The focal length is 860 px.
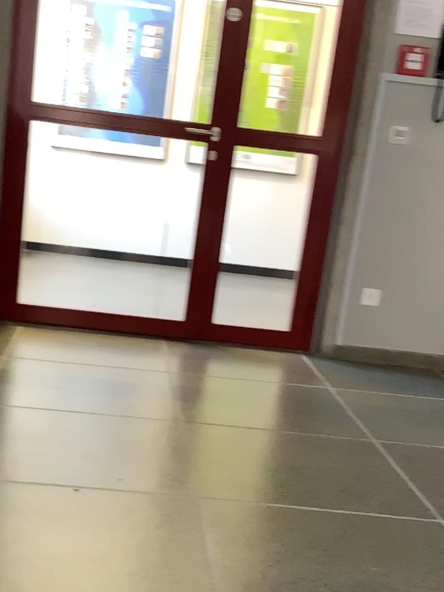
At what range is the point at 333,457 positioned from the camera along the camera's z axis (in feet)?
9.65

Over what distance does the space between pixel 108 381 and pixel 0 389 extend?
477 millimetres

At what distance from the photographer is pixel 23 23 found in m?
4.10

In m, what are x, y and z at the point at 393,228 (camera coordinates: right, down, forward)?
(0.87, -0.34, 4.44)

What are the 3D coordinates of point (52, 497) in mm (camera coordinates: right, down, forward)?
(-463, 551, 2301)

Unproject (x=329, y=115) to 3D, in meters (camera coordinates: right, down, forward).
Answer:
(0.53, -0.89, 4.33)

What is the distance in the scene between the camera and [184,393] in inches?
136

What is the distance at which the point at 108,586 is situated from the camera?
1.88m

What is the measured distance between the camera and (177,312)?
14.8 ft

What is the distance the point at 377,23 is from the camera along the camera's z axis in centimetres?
424

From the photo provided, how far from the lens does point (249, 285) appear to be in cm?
490

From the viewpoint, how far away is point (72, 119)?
4.24 m

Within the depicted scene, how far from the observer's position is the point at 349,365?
4.29 m

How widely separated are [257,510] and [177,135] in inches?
91.3
